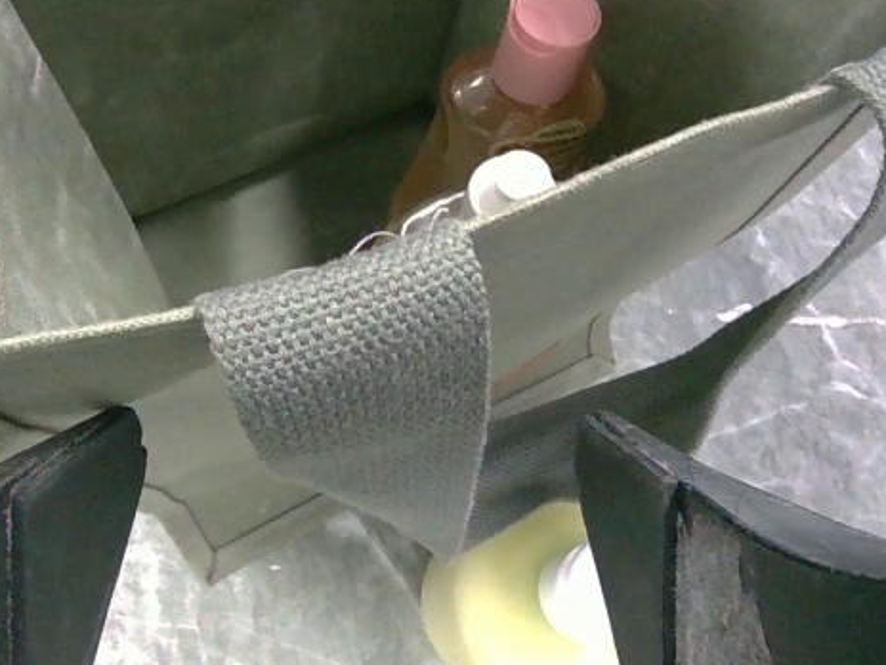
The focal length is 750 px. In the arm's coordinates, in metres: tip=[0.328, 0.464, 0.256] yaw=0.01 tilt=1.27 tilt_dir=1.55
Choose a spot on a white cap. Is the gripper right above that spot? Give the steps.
White cap: at (510, 176)
Going straight down, the gripper lands at: (371, 417)
Error right in the picture ≈ 0.048 m
Error up in the picture ≈ 0.097 m
Picture right, in the arm's axes = (cos(yaw), sin(yaw)) = (cos(0.01), sin(0.01)) = (1.000, 0.010)
Picture up, in the arm's axes = (-sin(yaw), cos(yaw)) = (-0.010, 1.000)
Move = error right · picture right + error up · picture up = 0.048 · (1.000, 0.010) + 0.097 · (-0.010, 1.000) = (0.047, 0.097) m
New position = tip + move = (0.328, 0.464) + (0.047, 0.097) = (0.375, 0.561) m
Distance to move = √(0.047² + 0.097²) = 0.108 m
Lined up (within 0.02 m)? 0.108 ≥ 0.02, so no
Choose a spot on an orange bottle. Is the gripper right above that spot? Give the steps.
Orange bottle: at (522, 94)
Going straight down, the gripper lands at: (371, 417)
Error right in the picture ≈ 0.055 m
Error up in the picture ≈ 0.135 m
Picture right, in the arm's axes = (cos(yaw), sin(yaw)) = (cos(0.01), sin(0.01)) = (1.000, 0.010)
Picture up, in the arm's axes = (-sin(yaw), cos(yaw)) = (-0.010, 1.000)
Move = error right · picture right + error up · picture up = 0.055 · (1.000, 0.010) + 0.135 · (-0.010, 1.000) = (0.054, 0.136) m
New position = tip + move = (0.328, 0.464) + (0.054, 0.136) = (0.382, 0.600) m
Distance to move = √(0.054² + 0.136²) = 0.146 m
Lined up (within 0.02 m)? 0.146 ≥ 0.02, so no
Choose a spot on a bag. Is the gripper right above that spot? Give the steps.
Bag: at (146, 117)
Going straight down, the gripper lands at: (371, 417)
Error right in the picture ≈ -0.098 m
Error up in the picture ≈ 0.186 m
Picture right, in the arm's axes = (cos(yaw), sin(yaw)) = (cos(0.01), sin(0.01)) = (1.000, 0.010)
Picture up, in the arm's axes = (-sin(yaw), cos(yaw)) = (-0.010, 1.000)
Move = error right · picture right + error up · picture up = -0.098 · (1.000, 0.010) + 0.186 · (-0.010, 1.000) = (-0.100, 0.185) m
New position = tip + move = (0.328, 0.464) + (-0.100, 0.185) = (0.228, 0.649) m
Distance to move = √((-0.100)² + 0.185²) = 0.210 m
Lined up (within 0.02 m)? 0.210 ≥ 0.02, so no
